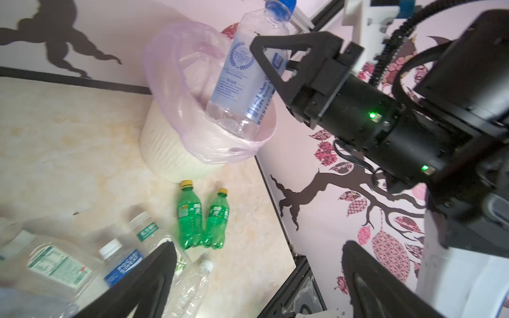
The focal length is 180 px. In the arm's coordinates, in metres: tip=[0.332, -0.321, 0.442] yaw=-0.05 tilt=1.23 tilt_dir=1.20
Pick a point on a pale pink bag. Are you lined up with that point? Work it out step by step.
Pale pink bag: pixel (170, 69)
Going straight down, the gripper lands at: (111, 283)
Gap right in the picture ≈ -0.070 m (measured parallel to the ground, though from here the point appears right of the landing spot)
Gap up in the picture ≈ 0.253 m
Picture right, in the arm's axes = (cos(yaw), sin(yaw)) = (cos(-0.05), sin(-0.05)) = (0.999, -0.050)
Picture up, in the arm's axes = (-sin(yaw), cos(yaw)) = (0.050, 0.999)
Move = gap right · picture right + gap up · picture up = -0.070 · (0.999, -0.050) + 0.253 · (0.050, 0.999) = (-0.057, 0.256) m
New position = tip + move = (0.332, -0.321) + (-0.057, 0.256) = (0.275, -0.065) m
Length of the move = √((-0.057)² + 0.256²) = 0.262 m
Lined up (within 0.02 m)? 0.262 ≥ 0.02, so no
